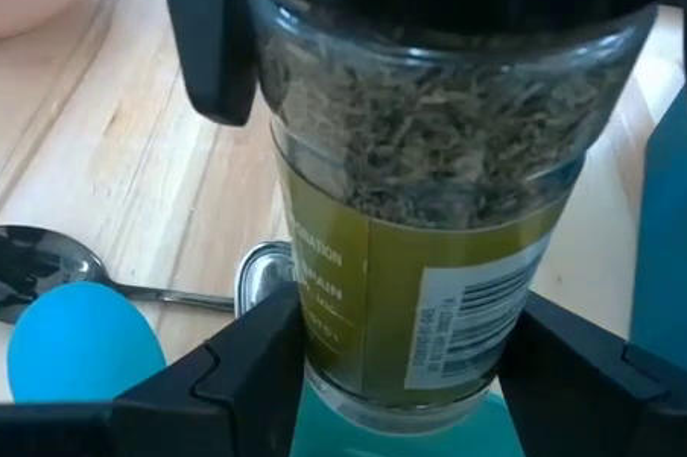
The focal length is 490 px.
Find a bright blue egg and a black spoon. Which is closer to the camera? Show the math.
Bright blue egg: at (84, 348), depth ≈ 13.1 cm
Black spoon: at (2, 261), depth ≈ 17.7 cm
Compare the depths: 13.1 < 17.7
Closer to the camera: bright blue egg
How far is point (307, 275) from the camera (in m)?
0.08
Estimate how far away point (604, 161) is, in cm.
27.9
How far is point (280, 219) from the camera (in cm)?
22.7
